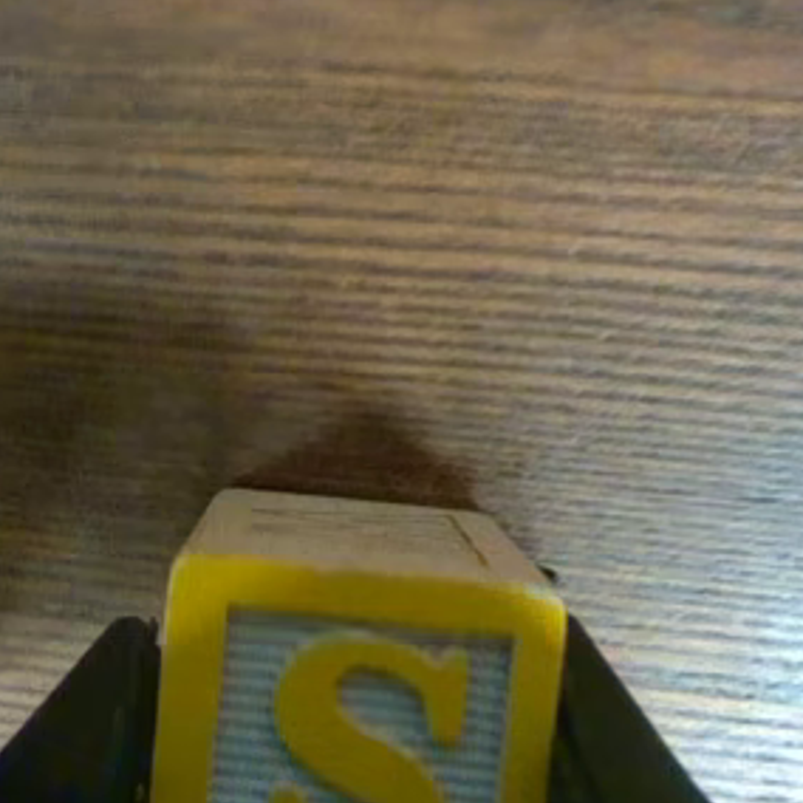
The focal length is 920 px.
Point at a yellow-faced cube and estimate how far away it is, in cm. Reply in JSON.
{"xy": [363, 612], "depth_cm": 7.0}
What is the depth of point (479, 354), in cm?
9.7
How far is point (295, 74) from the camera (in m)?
0.10
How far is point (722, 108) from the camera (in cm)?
9.1
